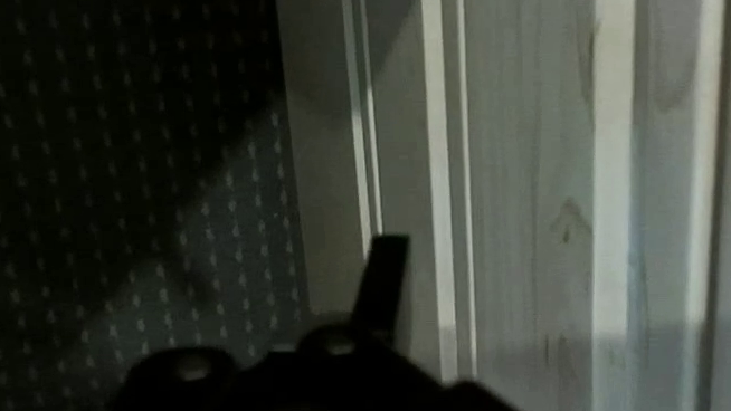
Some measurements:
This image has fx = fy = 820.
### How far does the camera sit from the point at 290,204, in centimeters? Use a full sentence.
The depth of the point at 290,204 is 83.4 cm.

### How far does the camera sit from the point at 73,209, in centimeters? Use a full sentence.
The depth of the point at 73,209 is 78.7 cm.

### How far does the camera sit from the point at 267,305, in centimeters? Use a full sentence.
The depth of the point at 267,305 is 86.3 cm.

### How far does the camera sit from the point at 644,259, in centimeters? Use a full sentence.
The depth of the point at 644,259 is 20.1 cm.

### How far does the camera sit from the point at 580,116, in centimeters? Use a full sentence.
The depth of the point at 580,116 is 22.1 cm.

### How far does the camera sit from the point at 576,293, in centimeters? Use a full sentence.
The depth of the point at 576,293 is 24.3 cm.

